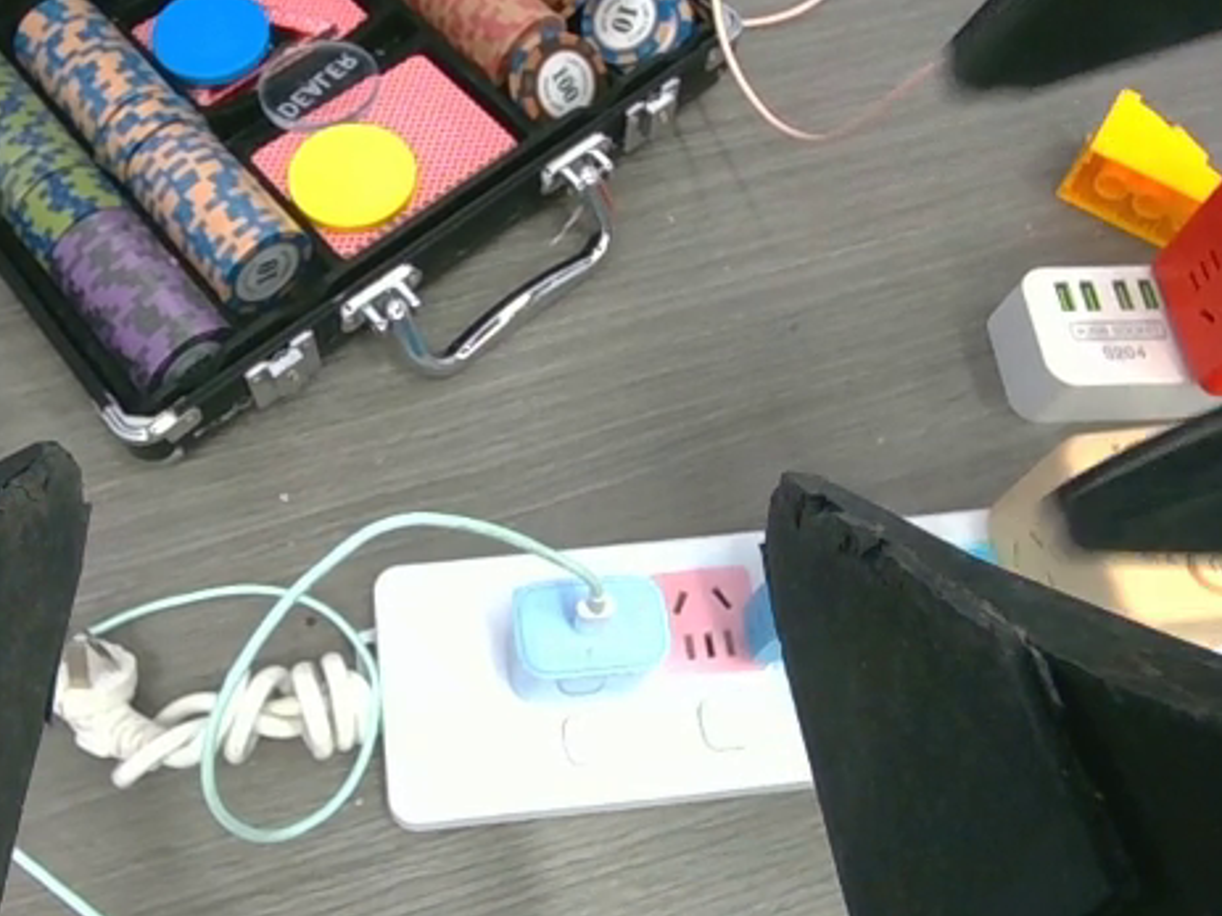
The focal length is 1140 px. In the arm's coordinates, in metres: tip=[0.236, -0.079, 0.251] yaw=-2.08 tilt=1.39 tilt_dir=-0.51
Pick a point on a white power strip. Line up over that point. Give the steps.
White power strip: at (500, 761)
Going straight down, the gripper lands at: (439, 781)
Gap right in the picture ≈ 0.018 m
Gap up in the picture ≈ 0.007 m
Picture right, in the arm's axes = (cos(yaw), sin(yaw)) = (cos(-2.08), sin(-2.08)) = (-0.487, -0.873)
Picture up, in the arm's axes = (-sin(yaw), cos(yaw)) = (0.873, -0.487)
Move = gap right × picture right + gap up × picture up = 0.018 × (-0.487, -0.873) + 0.007 × (0.873, -0.487) = (-0.003, -0.019) m
New position = tip + move = (0.236, -0.079) + (-0.003, -0.019) = (0.233, -0.098) m
Length of the move = √((-0.003)² + (-0.019)²) = 0.019 m
Lined up before moving (within 0.02 m)? 0.019 < 0.02, so yes
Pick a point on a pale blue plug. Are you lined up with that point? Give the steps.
Pale blue plug: at (584, 658)
Going straight down, the gripper lands at: (439, 781)
Gap right in the picture ≈ 0.040 m
Gap up in the picture ≈ 0.025 m
Picture right, in the arm's axes = (cos(yaw), sin(yaw)) = (cos(-2.08), sin(-2.08)) = (-0.487, -0.873)
Picture up, in the arm's axes = (-sin(yaw), cos(yaw)) = (0.873, -0.487)
Move = gap right × picture right + gap up × picture up = 0.040 × (-0.487, -0.873) + 0.025 × (0.873, -0.487) = (0.002, -0.047) m
New position = tip + move = (0.236, -0.079) + (0.002, -0.047) = (0.238, -0.126) m
Length of the move = √(0.002² + (-0.047)²) = 0.047 m
Lined up (within 0.02 m)? 0.047 ≥ 0.02, so no
